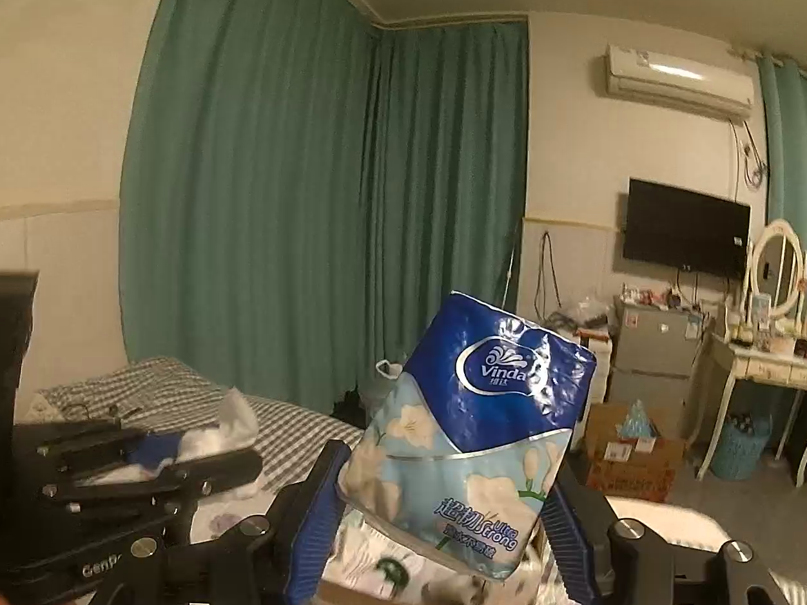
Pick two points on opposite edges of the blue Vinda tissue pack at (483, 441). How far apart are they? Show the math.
Physical span ≈ 4.6 cm
Opposite edges: (385, 395), (555, 476)
Apparent span = √((555 − 385)² + (476 − 395)²) = 188 px
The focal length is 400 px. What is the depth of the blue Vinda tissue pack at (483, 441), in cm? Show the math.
Distance = focal length × physical span ÷ apparent span = 400 × 4.6 ÷ 188 = 9.8 cm
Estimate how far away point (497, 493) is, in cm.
8.3
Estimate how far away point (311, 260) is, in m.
1.749
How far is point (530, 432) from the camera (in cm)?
9.0
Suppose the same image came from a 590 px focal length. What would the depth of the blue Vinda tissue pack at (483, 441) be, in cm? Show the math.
Distance = focal length × physical span ÷ apparent span = 590 × 4.6 ÷ 188 = 14.4 cm
